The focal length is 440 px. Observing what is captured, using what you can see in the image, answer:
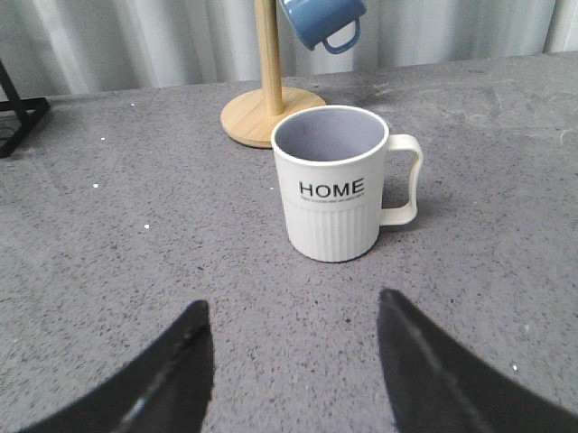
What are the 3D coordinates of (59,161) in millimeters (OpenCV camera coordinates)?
(-262, -51, 499)

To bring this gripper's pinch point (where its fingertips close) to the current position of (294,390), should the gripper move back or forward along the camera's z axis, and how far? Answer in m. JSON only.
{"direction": "forward", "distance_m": 0.146}

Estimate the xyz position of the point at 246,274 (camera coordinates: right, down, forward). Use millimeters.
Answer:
(-36, 52, 339)

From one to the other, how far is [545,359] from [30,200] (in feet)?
1.508

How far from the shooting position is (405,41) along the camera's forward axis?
0.631 m

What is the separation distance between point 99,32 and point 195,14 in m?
0.140

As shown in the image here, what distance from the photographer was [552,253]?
1.077 feet

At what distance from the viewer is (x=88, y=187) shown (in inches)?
17.89

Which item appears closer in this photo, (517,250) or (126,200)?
(517,250)

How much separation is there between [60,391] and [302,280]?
17.2cm

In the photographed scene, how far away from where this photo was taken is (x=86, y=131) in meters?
0.552

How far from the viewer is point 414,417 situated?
0.093 metres

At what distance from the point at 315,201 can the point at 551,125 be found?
12.28 inches

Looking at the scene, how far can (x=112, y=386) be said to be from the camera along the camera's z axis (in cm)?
7.7

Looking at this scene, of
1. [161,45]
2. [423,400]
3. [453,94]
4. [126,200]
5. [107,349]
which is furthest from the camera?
[161,45]

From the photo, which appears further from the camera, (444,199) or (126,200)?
(126,200)

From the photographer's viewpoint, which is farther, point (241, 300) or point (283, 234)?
point (283, 234)

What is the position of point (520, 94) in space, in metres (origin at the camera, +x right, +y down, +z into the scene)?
(0.268, -0.133, 0.524)

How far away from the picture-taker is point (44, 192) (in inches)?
17.81

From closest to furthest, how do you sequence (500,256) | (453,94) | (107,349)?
(107,349), (500,256), (453,94)

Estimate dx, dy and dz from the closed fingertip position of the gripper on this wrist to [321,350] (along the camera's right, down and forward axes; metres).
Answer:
(0.018, 0.060, 0.165)

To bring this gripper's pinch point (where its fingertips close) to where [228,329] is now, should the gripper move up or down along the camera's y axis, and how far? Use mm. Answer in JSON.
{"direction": "down", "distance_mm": 52}

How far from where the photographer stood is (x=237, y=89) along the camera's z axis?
61.0cm

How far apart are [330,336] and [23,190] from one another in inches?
14.18

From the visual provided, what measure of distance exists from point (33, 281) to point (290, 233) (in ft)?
0.675

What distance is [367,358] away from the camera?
0.275 m

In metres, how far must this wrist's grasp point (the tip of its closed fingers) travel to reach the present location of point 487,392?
0.056
